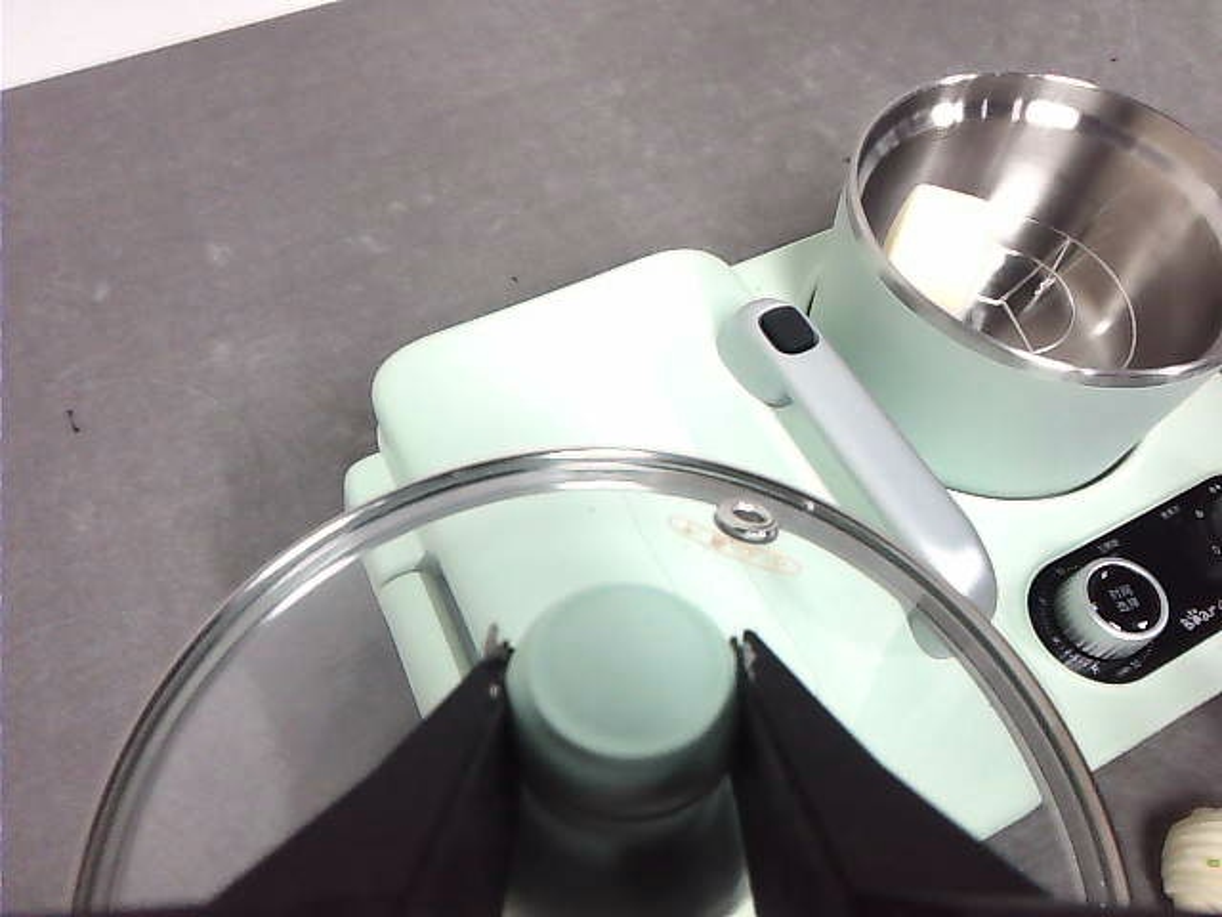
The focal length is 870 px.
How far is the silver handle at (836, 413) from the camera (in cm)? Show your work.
Real size ≈ 12.8 cm
Edges: (737, 313), (993, 572)
Size in the image = √((993 - 737)² + (572 - 313)²) = 364 px
Distance from the camera = focal length × real size / size in the image = 870 × 12.8 / 364 = 30.6 cm
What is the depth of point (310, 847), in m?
0.074
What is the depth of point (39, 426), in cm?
42.8
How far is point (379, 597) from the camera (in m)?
0.316
